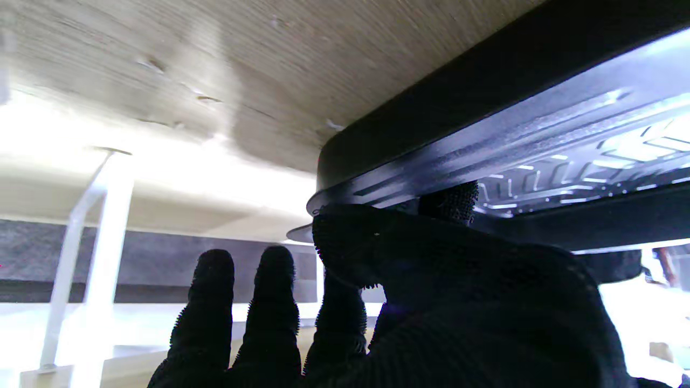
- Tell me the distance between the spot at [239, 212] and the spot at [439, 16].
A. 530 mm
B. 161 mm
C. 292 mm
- C.
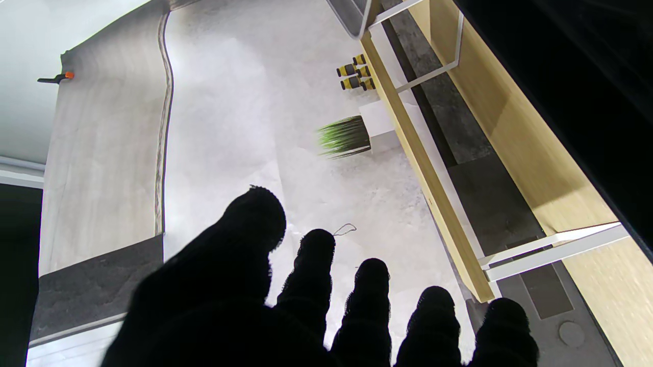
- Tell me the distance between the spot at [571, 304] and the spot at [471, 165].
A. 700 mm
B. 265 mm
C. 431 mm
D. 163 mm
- B.
